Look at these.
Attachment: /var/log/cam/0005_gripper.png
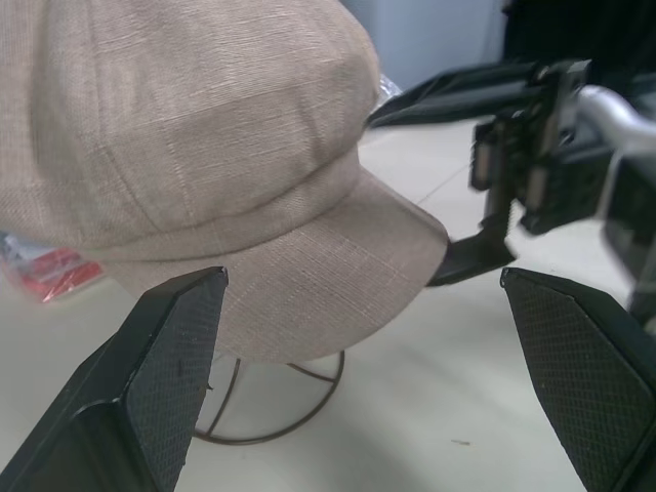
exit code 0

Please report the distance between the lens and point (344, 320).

6.2 in

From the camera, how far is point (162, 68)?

4.7 in

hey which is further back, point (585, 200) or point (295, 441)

Point (295, 441)

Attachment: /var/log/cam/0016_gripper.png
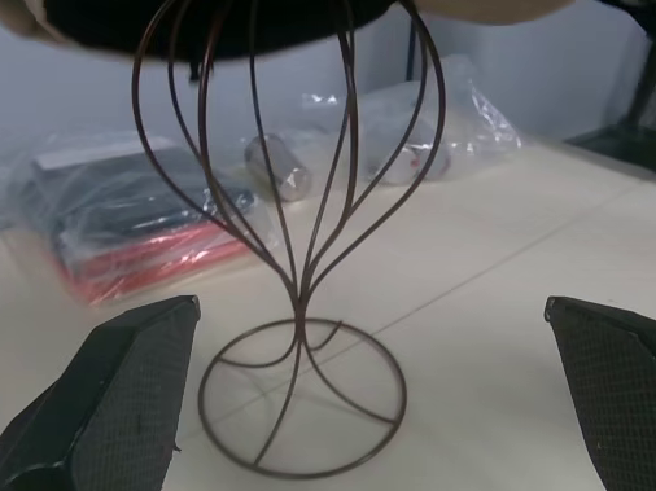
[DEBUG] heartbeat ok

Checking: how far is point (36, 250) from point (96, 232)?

4.5 in

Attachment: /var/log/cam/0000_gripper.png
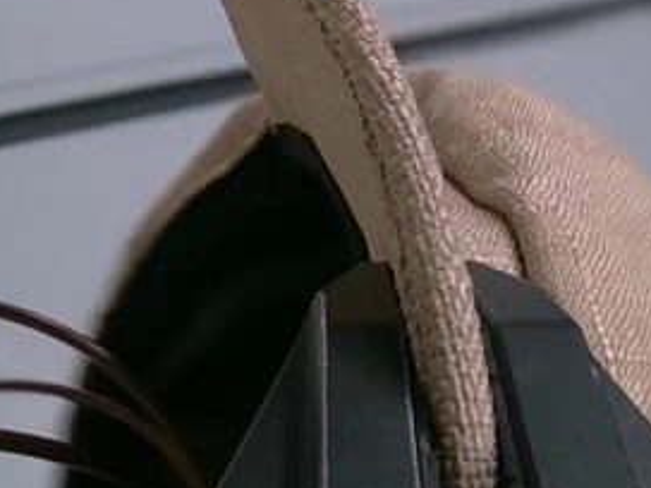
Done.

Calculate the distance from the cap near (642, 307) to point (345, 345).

1.9 in

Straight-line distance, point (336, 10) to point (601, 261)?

1.7 in

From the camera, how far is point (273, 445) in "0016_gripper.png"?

13.4 in

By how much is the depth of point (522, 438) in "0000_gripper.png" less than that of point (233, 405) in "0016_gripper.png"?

11.9 in

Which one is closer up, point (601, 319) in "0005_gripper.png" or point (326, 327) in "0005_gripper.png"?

Point (601, 319) in "0005_gripper.png"

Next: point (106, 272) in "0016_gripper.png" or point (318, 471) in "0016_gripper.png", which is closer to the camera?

Point (318, 471) in "0016_gripper.png"

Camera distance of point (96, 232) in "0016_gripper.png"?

18.6 in

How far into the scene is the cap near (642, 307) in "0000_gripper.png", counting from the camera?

4.3 in

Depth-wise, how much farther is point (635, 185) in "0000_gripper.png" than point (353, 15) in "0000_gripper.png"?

1.2 in

